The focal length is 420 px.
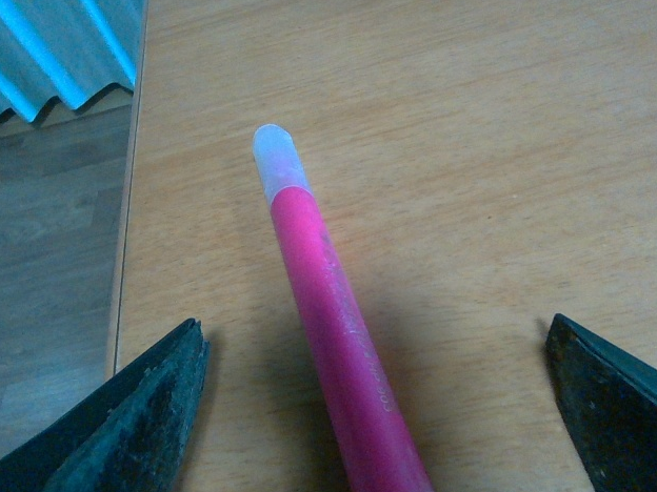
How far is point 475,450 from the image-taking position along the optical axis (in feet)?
0.306

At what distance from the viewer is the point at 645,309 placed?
0.107 meters

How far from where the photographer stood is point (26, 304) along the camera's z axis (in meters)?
0.815

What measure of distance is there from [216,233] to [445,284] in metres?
0.078

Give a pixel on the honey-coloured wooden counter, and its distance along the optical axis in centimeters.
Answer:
[498, 121], 15.8 centimeters

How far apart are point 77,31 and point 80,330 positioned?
755 mm

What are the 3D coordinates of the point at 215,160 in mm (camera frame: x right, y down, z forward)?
(-46, -35, 171)

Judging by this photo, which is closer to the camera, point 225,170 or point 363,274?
point 363,274

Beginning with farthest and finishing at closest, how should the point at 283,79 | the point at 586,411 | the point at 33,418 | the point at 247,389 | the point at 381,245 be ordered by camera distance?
the point at 33,418 → the point at 283,79 → the point at 381,245 → the point at 247,389 → the point at 586,411

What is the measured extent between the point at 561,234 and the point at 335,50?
0.468ft

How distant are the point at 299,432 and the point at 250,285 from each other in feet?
0.155

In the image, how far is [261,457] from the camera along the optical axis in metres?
0.099

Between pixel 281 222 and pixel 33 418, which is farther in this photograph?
pixel 33 418

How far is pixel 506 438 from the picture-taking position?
94 millimetres

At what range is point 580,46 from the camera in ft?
0.585

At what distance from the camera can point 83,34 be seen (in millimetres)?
1044

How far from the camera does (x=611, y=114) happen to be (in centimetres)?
15.1

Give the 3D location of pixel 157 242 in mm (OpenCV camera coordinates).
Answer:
(-60, -1, 147)
